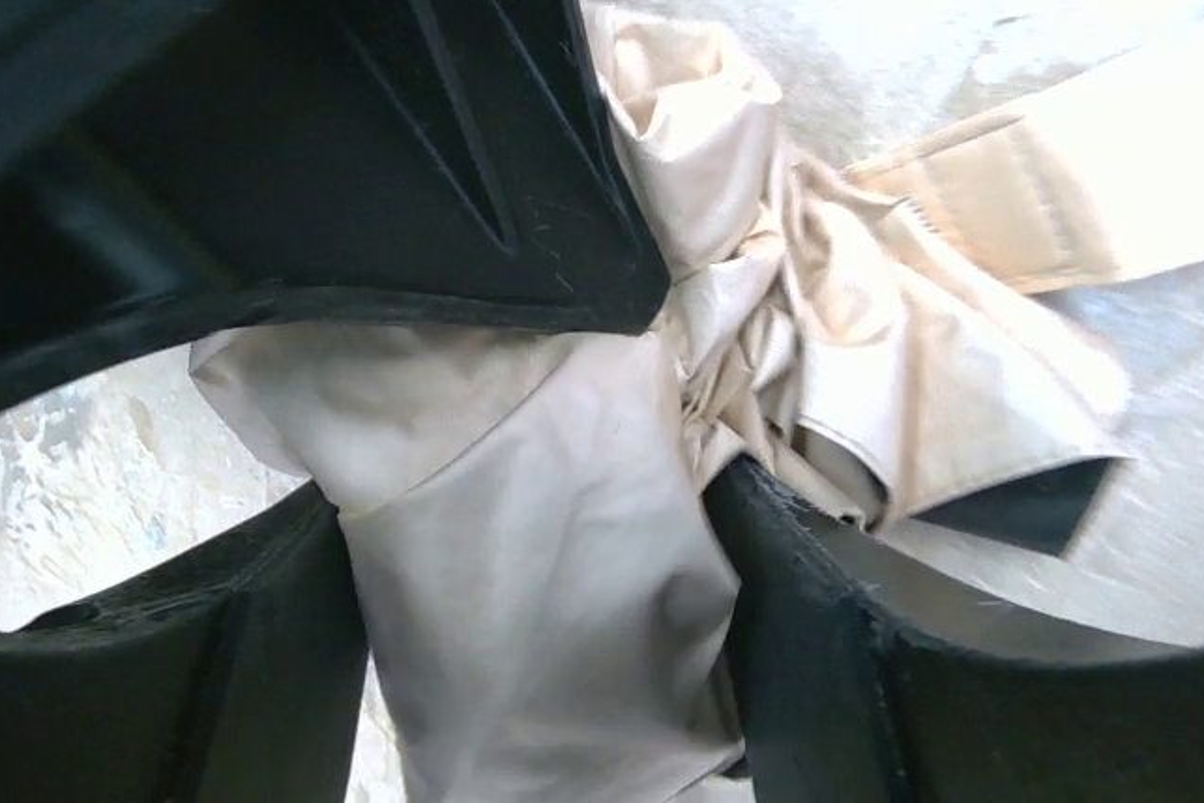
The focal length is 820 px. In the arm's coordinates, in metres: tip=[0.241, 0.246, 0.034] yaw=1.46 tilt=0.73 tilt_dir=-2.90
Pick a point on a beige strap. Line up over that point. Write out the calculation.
Beige strap: pixel (1141, 167)
Where the gripper would land: (548, 509)
Error right in the picture ≈ 0.095 m
Error up in the picture ≈ 0.061 m
Picture right, in the arm's axes = (cos(yaw), sin(yaw)) = (cos(1.46), sin(1.46)) = (0.111, 0.994)
Picture up, in the arm's axes = (-sin(yaw), cos(yaw)) = (-0.994, 0.111)
Move = error right × picture right + error up × picture up = 0.095 × (0.111, 0.994) + 0.061 × (-0.994, 0.111) = (-0.050, 0.101) m
New position = tip + move = (0.241, 0.246) + (-0.050, 0.101) = (0.191, 0.347) m
Distance to move = √((-0.050)² + 0.101²) = 0.113 m
Lined up before the move (within 0.02 m)? 0.113 ≥ 0.02, so no
